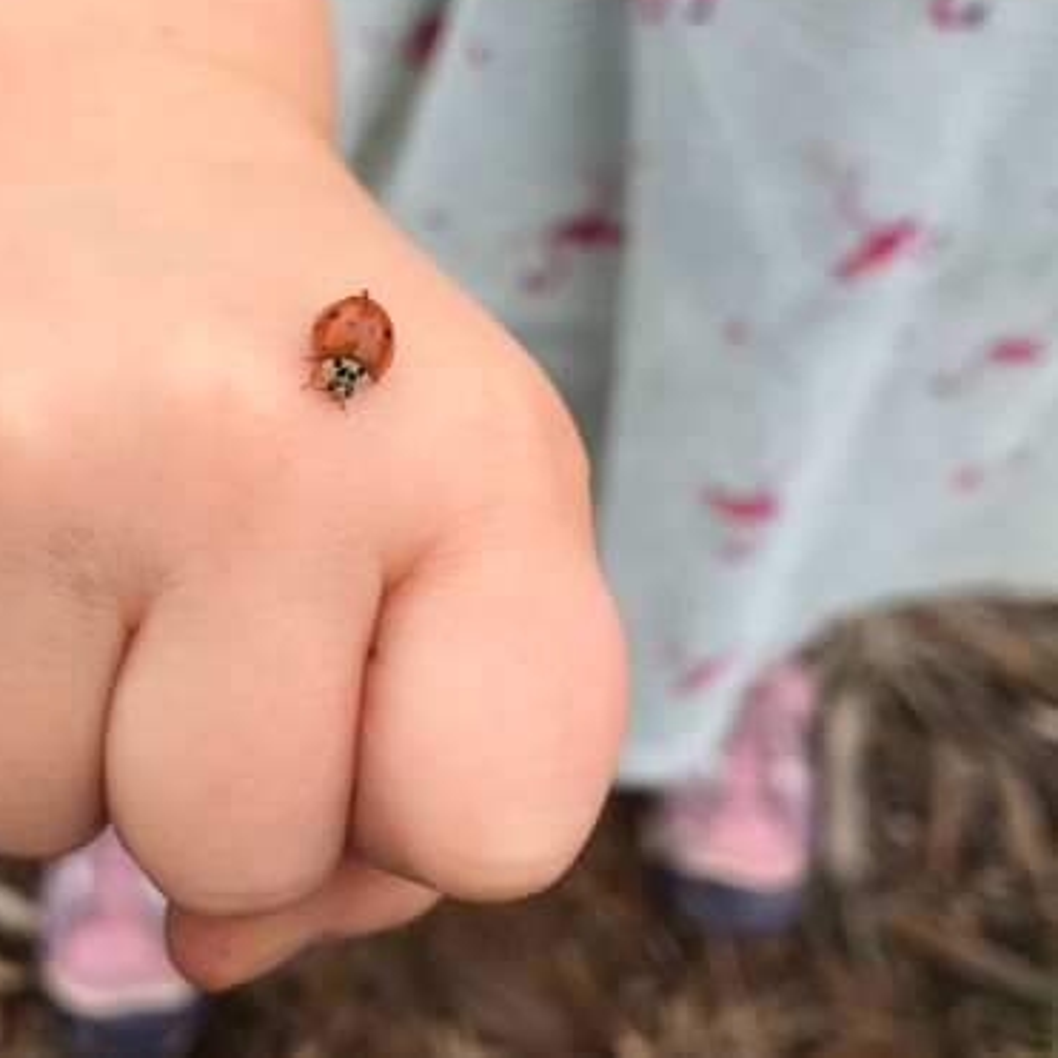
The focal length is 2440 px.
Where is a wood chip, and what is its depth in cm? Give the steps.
Pixel: (845, 788)
Endpoints: (845, 885), (848, 694)
Apparent size = √((848 - 845)² + (885 - 694)²) = 191 px
Real size ≈ 6.6 cm
Distance from the camera = focal length · real size / apparent size = 2440 · 6.6 / 191 = 84.3 cm
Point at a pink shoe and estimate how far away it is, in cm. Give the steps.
Pixel: (745, 817)
Endpoints: (705, 928), (799, 660)
Apparent size = √((799 - 705)² + (928 - 660)²) = 284 px
Real size ≈ 9.4 cm
Distance from the camera = focal length · real size / apparent size = 2440 · 9.4 / 284 = 80.8 cm
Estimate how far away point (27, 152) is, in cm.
39.1
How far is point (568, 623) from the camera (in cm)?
35.8
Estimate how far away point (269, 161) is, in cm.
39.6
